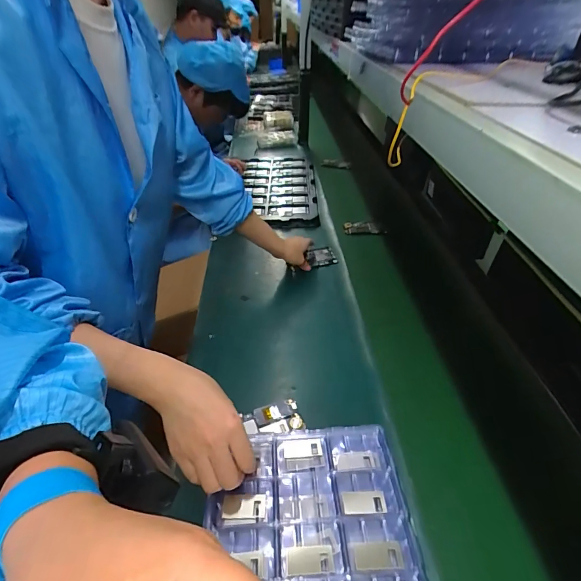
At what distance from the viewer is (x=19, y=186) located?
1.131 ft

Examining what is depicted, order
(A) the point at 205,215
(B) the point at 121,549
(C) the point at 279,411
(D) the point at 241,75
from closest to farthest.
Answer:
(B) the point at 121,549
(C) the point at 279,411
(A) the point at 205,215
(D) the point at 241,75

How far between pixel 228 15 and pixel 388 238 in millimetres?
1037

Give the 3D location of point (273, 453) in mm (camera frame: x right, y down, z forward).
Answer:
(-20, 191, 437)

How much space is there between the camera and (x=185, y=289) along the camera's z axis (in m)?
1.209

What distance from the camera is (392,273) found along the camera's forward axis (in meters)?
1.040

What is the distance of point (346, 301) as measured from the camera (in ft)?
2.747

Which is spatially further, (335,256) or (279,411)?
(335,256)

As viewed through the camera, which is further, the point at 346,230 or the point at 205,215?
the point at 346,230

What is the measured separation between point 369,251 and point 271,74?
5.572ft

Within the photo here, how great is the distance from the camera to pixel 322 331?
0.768 metres

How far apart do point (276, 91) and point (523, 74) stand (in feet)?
6.466

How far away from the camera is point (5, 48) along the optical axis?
30.2 centimetres

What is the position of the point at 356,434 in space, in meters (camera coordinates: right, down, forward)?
(0.079, 0.174, 0.450)

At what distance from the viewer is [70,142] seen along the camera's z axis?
0.373 metres

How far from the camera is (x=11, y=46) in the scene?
307 millimetres

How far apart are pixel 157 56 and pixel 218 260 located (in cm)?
50.5

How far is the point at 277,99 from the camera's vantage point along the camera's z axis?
7.197ft

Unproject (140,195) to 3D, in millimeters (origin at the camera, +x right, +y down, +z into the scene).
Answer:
(-208, -131, 517)

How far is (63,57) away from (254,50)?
7.833ft

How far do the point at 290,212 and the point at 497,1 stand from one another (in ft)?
2.317

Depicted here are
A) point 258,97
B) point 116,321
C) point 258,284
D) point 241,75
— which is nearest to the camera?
point 116,321

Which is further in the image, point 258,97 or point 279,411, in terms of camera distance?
point 258,97
